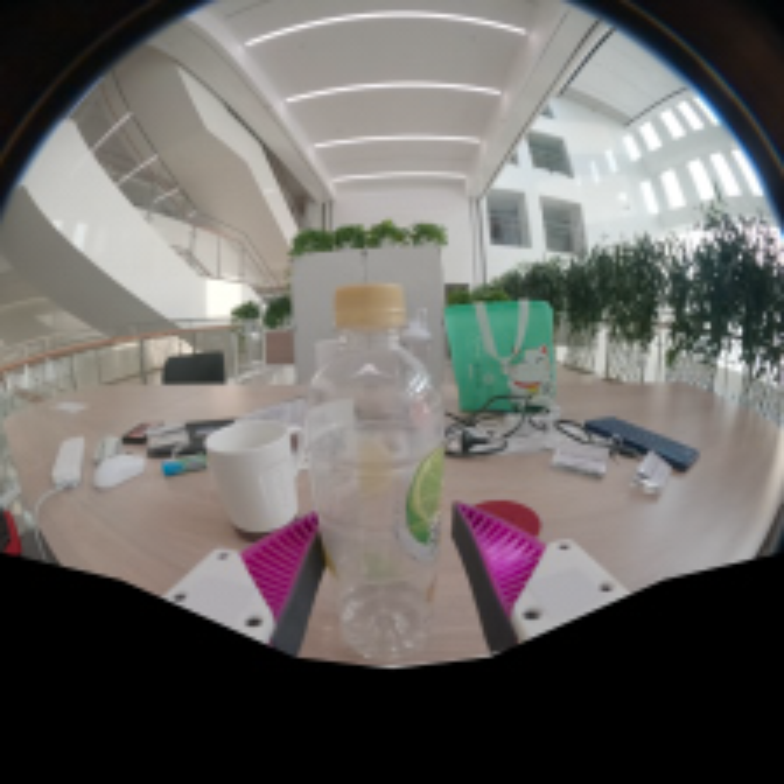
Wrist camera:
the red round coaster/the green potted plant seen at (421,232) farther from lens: green potted plant
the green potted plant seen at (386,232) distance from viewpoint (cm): 291.9
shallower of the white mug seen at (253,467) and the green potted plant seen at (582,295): white mug
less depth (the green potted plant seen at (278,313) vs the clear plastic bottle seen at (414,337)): clear plastic bottle
